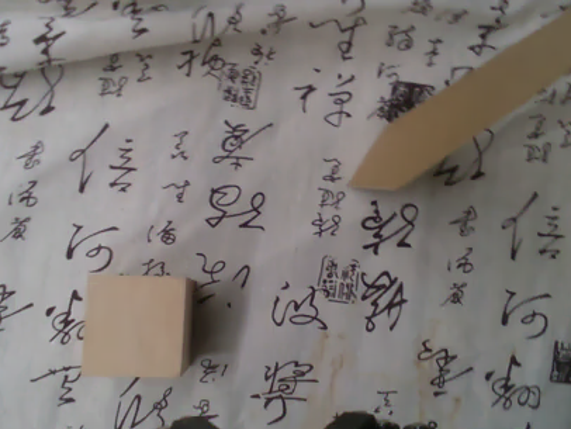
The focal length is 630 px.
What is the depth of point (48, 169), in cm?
43.8
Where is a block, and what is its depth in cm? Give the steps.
Pixel: (135, 345)
Endpoints: (86, 324), (190, 329)
Span in pixels = √((190 - 86)² + (329 - 324)²) = 104 px
Real span ≈ 6.2 cm
Distance from the camera = focal length · real span / span in pixels = 630 · 6.2 / 104 = 37.6 cm
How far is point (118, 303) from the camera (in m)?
0.384
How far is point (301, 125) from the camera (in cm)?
45.1
